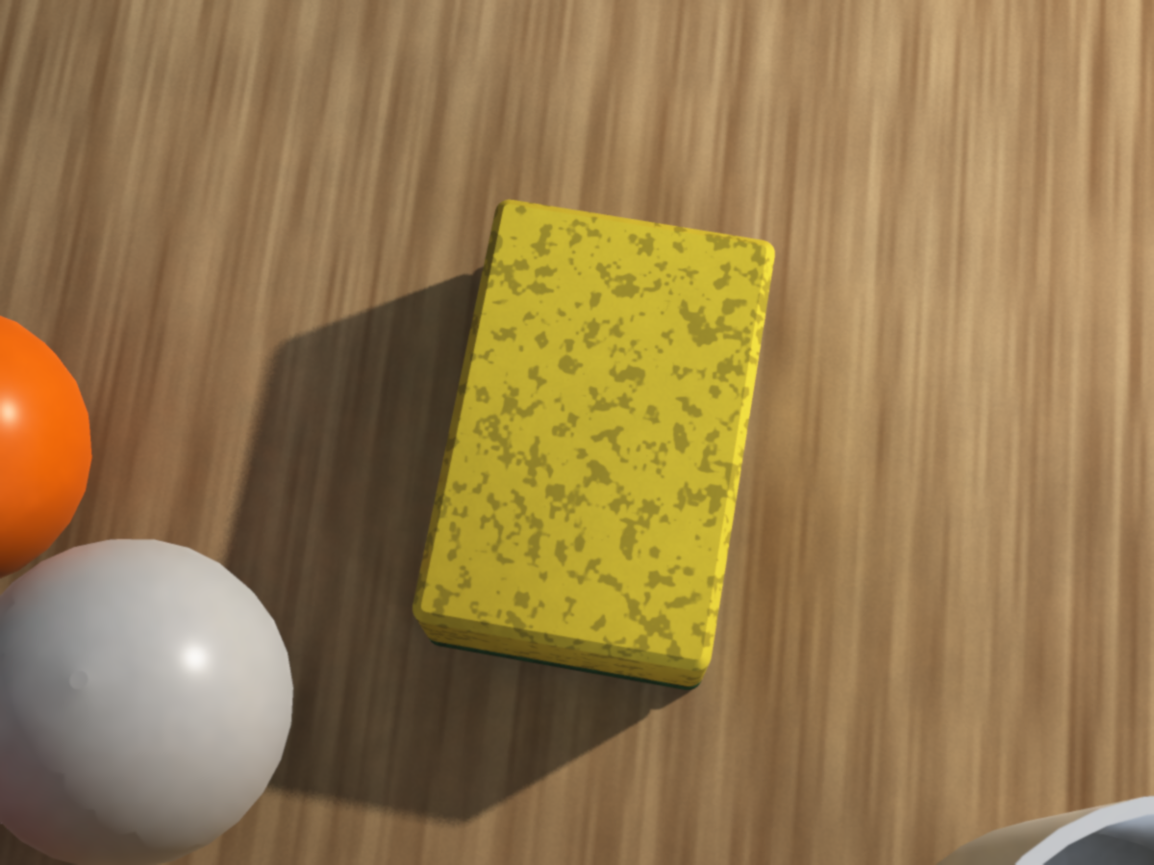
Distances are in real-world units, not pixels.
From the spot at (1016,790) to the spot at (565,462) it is 12.3 centimeters.
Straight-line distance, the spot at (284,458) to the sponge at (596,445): 8.1 centimeters.
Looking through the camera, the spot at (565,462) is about 35.4 centimeters away.
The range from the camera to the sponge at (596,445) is 35.5 centimeters.
